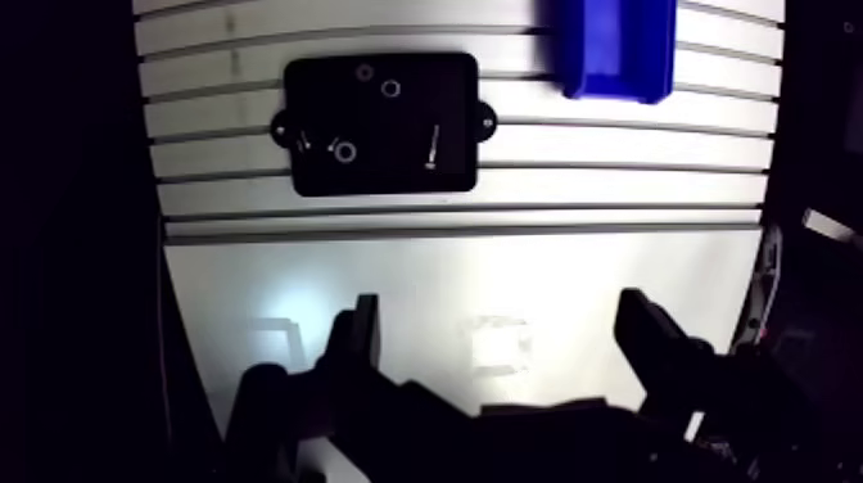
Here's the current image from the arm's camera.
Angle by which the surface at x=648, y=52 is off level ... 84°
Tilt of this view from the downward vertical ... 22°
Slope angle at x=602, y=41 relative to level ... 1°
